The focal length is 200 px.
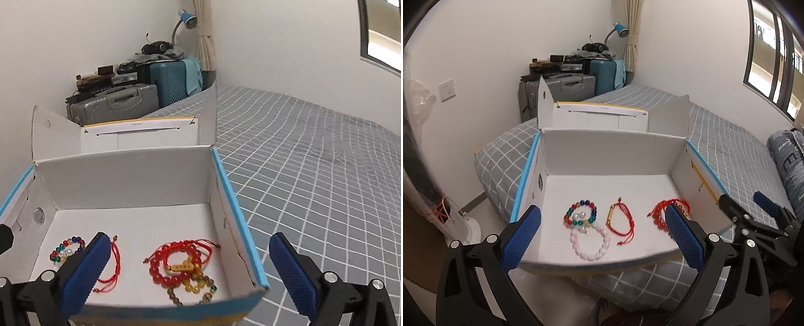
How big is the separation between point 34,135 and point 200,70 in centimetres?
110.5

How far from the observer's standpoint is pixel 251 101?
3.407 ft

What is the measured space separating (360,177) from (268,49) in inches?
36.88

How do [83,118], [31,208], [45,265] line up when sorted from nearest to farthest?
[45,265]
[31,208]
[83,118]

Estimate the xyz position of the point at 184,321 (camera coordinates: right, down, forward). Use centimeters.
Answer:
(-1.4, 15.4, 14.5)

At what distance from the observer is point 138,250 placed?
27.1 centimetres

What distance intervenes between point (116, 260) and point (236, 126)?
65.8cm

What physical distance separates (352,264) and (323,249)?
0.07m

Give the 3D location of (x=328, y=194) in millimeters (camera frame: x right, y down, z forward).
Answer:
(315, 69, 404)

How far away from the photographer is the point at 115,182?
0.32 meters

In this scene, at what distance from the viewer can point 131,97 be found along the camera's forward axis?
2.892 feet

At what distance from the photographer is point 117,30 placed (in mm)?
885

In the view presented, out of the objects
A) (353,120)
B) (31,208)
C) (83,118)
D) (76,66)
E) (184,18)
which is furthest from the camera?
(184,18)

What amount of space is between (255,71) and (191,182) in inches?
43.26

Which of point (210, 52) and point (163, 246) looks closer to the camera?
point (163, 246)

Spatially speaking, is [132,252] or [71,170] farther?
[71,170]

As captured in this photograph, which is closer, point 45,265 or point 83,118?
point 45,265

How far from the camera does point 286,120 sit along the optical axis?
2.821 feet

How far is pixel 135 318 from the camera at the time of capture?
0.424 ft

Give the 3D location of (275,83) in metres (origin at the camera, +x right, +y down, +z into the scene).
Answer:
(0.477, -0.514, 1.118)

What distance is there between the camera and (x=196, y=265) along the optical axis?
0.744 ft

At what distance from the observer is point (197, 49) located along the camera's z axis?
114.9cm

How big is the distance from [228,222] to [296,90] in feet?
3.75
